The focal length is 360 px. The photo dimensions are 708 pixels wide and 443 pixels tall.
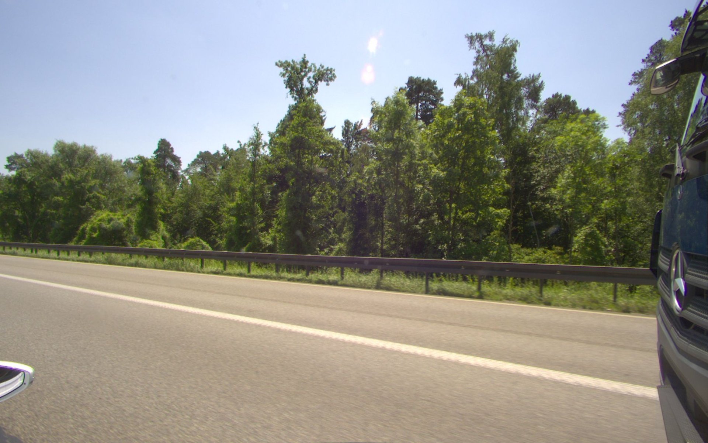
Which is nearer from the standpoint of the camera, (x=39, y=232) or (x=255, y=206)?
(x=255, y=206)

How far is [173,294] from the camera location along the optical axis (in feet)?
28.3

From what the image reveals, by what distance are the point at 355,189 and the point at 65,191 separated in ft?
148

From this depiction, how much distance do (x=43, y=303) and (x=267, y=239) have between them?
65.5ft

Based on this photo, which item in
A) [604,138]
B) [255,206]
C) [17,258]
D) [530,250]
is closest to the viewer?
[604,138]

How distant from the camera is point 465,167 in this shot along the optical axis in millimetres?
21243

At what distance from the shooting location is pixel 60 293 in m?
8.79

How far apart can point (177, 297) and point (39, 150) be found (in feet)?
175

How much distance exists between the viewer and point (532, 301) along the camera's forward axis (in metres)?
7.98

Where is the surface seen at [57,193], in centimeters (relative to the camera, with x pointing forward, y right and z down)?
(4420, -3626, -406)

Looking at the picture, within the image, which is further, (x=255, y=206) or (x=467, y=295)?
(x=255, y=206)

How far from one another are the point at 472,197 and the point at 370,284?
13695 mm

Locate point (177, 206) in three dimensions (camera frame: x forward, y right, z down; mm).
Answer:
(44984, -21936, -2528)

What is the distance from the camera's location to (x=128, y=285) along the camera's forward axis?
9962 mm

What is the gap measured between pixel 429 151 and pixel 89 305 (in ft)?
67.3

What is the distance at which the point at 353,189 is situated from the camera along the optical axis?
1030 inches

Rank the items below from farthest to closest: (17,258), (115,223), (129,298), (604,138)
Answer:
1. (115,223)
2. (17,258)
3. (604,138)
4. (129,298)

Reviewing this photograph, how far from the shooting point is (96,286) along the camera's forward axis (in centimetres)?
981

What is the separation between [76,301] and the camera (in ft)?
25.2

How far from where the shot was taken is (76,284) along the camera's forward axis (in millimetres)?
10146

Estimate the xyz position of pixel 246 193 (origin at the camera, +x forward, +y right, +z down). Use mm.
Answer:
(29958, -8976, -2732)

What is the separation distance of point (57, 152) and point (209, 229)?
26.0 m

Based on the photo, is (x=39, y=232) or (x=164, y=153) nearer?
(x=39, y=232)
